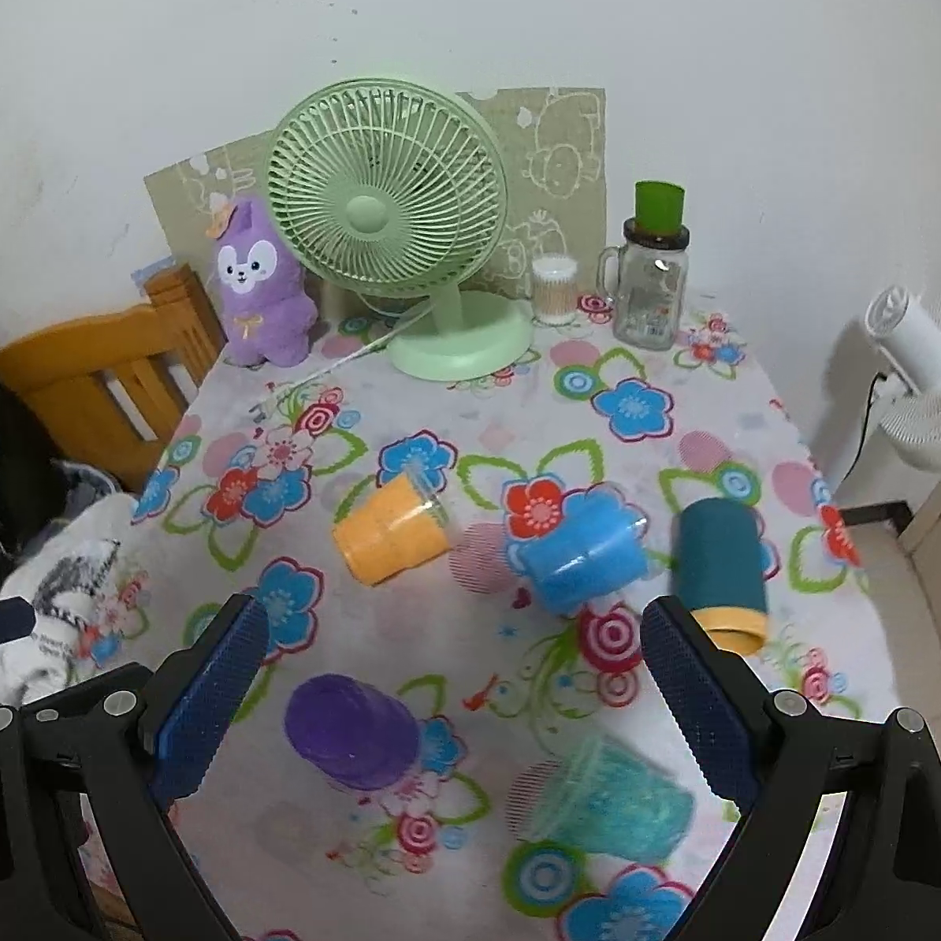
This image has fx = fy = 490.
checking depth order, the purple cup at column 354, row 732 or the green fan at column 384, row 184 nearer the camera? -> the purple cup
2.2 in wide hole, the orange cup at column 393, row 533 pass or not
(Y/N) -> N
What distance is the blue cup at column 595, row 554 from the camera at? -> 11.8 in
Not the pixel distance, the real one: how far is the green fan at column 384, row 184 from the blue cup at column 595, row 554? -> 12.2 in
